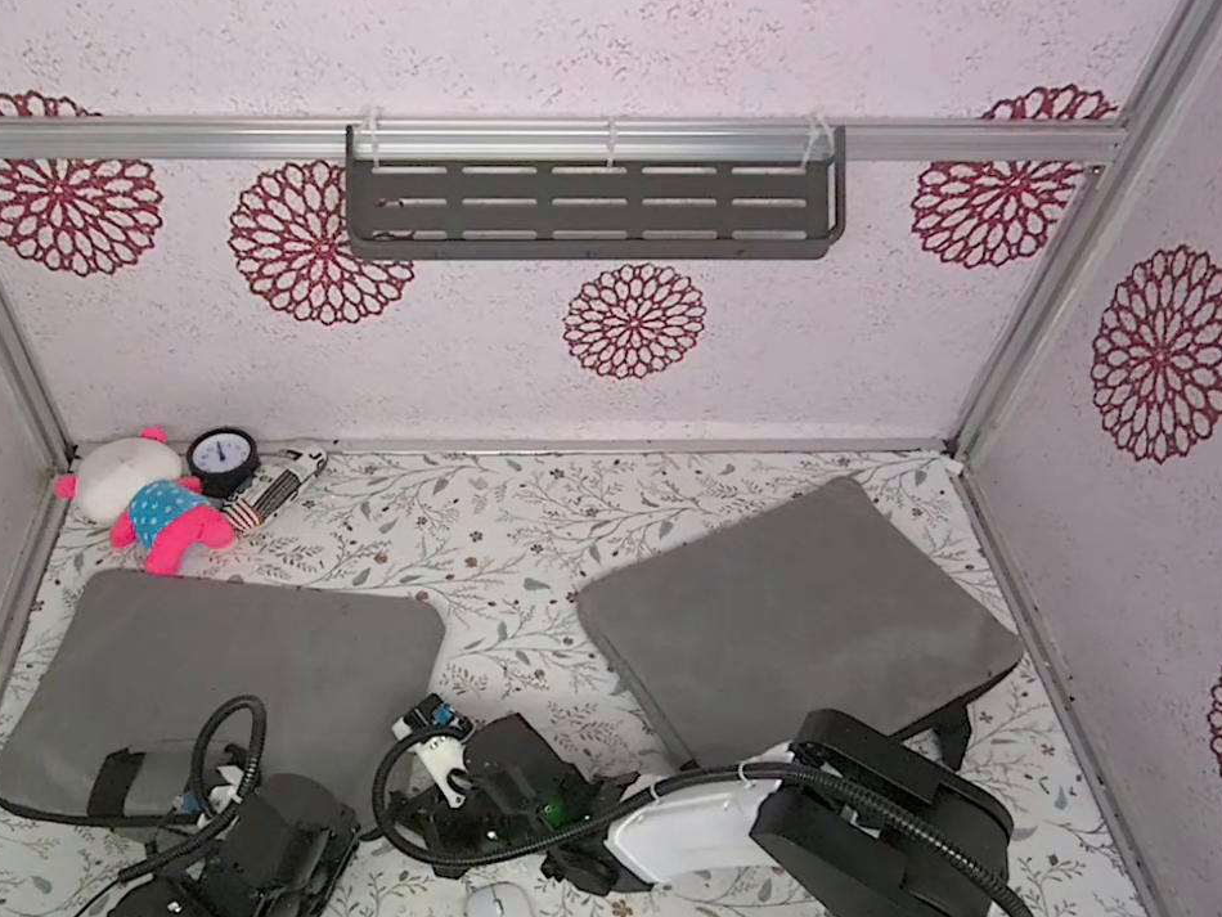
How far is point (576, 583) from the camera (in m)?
1.104
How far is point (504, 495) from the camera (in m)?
1.195
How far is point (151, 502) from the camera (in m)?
1.089
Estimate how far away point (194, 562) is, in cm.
112.4
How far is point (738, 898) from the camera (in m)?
0.878
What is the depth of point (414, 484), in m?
1.200
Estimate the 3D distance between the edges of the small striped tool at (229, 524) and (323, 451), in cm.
14.8
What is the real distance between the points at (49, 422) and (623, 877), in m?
0.916
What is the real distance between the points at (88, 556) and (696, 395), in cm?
77.7
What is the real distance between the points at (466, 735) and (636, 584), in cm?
33.2
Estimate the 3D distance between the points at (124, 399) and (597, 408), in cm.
60.7
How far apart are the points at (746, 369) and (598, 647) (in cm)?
42.4
